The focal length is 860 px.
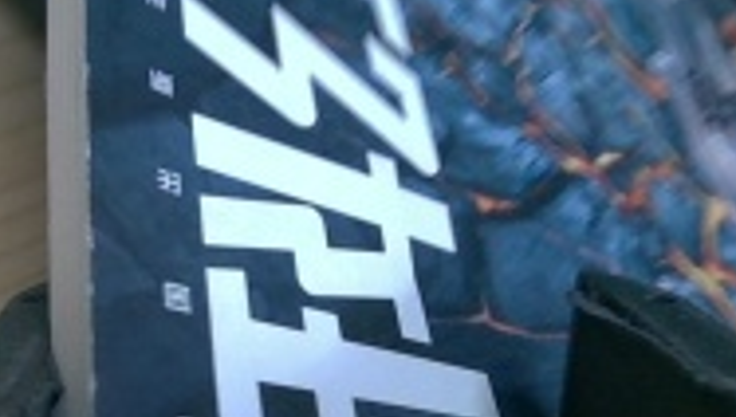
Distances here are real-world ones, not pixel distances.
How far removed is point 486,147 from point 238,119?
0.058 meters

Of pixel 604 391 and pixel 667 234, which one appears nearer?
pixel 604 391

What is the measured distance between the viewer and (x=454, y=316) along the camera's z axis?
102 mm

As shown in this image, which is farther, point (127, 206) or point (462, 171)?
point (462, 171)

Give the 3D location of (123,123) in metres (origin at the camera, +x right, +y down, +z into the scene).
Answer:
(-0.025, -0.009, 0.085)

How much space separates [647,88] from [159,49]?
0.451ft

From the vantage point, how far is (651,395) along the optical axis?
8.5cm

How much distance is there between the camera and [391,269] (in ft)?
0.325

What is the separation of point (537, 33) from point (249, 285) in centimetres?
11.4

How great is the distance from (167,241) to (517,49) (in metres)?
0.108

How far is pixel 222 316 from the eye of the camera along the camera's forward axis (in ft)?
0.266

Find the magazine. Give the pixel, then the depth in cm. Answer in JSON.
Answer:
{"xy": [360, 210], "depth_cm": 10.1}

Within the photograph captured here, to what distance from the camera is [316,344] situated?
3.42 inches

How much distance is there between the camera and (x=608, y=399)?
0.092 meters

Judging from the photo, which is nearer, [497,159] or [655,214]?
[497,159]

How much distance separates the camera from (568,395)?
0.099 m

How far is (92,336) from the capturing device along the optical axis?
0.072 meters

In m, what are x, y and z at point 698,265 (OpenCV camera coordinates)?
(0.063, 0.012, 0.175)
